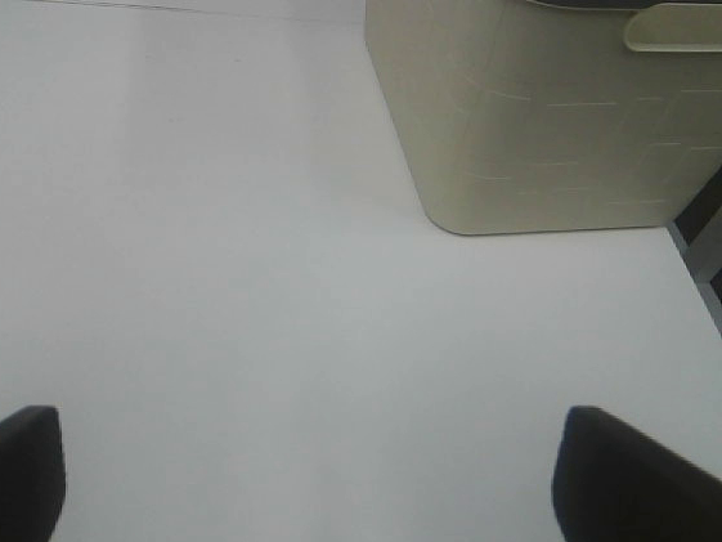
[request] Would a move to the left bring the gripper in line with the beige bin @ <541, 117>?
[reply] No
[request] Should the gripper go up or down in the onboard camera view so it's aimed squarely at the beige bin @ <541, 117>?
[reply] up
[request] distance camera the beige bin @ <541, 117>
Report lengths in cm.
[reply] 40.2
